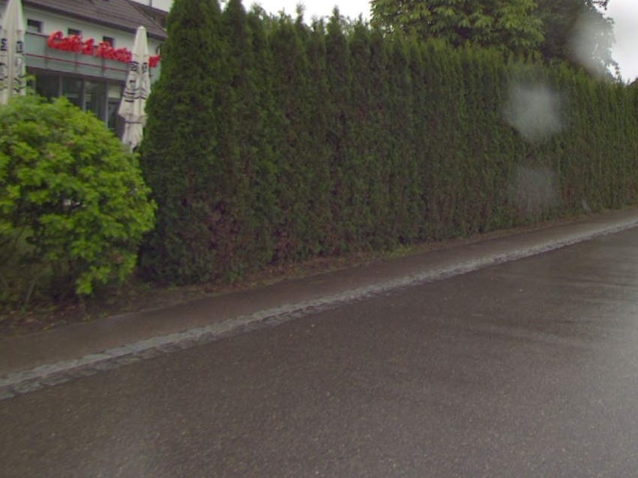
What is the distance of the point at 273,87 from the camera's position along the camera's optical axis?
321 inches

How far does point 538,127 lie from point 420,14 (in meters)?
5.11

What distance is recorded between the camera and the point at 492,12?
15.9m

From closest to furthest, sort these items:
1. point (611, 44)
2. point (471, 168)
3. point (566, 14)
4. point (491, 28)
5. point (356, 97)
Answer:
1. point (356, 97)
2. point (471, 168)
3. point (491, 28)
4. point (566, 14)
5. point (611, 44)

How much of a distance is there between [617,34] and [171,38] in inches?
870

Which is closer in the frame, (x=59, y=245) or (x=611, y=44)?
(x=59, y=245)

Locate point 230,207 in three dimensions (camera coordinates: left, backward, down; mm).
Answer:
(883, -7644, -315)

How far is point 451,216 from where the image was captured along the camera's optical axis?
11138mm

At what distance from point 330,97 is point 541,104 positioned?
6.31 m

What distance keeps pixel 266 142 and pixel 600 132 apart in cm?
1020

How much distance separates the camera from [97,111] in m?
6.89

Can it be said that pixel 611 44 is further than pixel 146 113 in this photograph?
Yes

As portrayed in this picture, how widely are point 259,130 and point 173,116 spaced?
3.21 feet

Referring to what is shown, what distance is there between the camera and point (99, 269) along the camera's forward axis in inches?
252

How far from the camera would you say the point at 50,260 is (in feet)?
21.4

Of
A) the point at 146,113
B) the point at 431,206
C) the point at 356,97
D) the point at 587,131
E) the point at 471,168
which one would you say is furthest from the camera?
the point at 587,131

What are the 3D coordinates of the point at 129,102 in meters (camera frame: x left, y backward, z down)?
(1.71, -6.86, -1.20)

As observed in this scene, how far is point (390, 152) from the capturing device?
32.3 feet

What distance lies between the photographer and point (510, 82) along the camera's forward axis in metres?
12.4

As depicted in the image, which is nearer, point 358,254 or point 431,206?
point 358,254

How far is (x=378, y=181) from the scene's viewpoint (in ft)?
31.6

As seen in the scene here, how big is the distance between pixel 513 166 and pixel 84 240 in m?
8.40

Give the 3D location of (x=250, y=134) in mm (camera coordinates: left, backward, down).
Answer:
(709, -7826, -1059)
